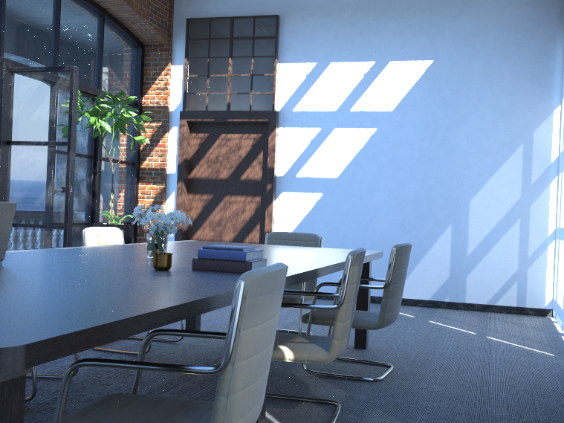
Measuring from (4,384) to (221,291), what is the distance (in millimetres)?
1004

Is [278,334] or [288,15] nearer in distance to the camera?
[278,334]

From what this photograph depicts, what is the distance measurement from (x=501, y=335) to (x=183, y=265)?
4.02 metres

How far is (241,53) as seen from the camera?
29.1 feet

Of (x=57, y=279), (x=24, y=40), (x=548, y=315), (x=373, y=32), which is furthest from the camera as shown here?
(x=373, y=32)

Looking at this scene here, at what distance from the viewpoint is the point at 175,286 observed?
2427 mm

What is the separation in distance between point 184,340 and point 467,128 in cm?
447

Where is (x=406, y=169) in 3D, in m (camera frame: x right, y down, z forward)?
(1.56, -0.53, 8.22)

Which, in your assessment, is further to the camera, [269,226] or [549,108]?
[269,226]

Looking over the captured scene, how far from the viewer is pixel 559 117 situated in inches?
302

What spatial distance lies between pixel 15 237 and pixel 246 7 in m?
4.29

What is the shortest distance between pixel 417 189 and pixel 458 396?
440 centimetres

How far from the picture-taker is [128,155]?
9183 millimetres

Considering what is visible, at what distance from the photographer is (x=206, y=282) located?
2587 mm

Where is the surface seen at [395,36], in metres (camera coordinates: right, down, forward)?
(1.44, -2.22, 8.28)

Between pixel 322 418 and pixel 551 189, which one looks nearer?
pixel 322 418

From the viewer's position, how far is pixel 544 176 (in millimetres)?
7699

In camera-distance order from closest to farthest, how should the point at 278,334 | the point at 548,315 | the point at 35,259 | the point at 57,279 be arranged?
the point at 57,279 → the point at 35,259 → the point at 278,334 → the point at 548,315

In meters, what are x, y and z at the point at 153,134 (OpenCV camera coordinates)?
(-1.78, -1.07, 9.26)

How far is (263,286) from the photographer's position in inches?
78.4

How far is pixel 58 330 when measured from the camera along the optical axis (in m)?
1.50

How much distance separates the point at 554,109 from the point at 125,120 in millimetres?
5182

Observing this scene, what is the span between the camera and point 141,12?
851 centimetres
